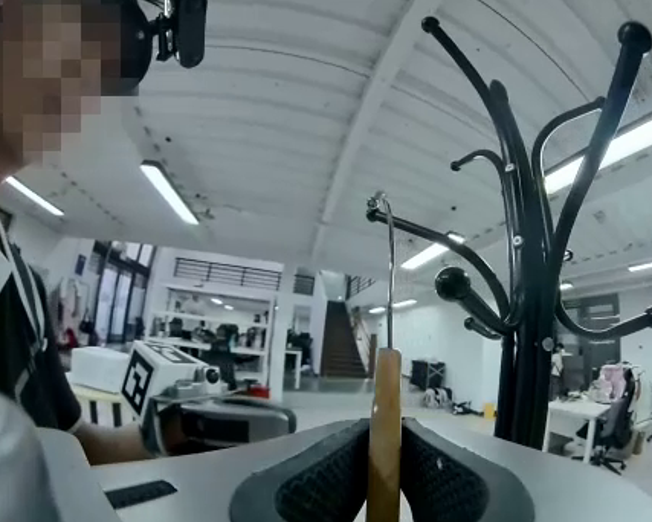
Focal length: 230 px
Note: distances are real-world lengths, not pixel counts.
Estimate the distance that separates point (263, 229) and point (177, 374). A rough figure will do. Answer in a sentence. My estimate is 3.9 meters.
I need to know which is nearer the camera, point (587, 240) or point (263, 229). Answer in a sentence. Point (587, 240) is closest.
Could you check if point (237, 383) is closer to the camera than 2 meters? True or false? false
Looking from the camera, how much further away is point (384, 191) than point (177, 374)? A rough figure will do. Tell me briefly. Close to 2.2 meters.
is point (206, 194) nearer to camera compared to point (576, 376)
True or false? false
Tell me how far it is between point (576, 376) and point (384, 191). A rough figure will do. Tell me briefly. About 3.1 meters apart.
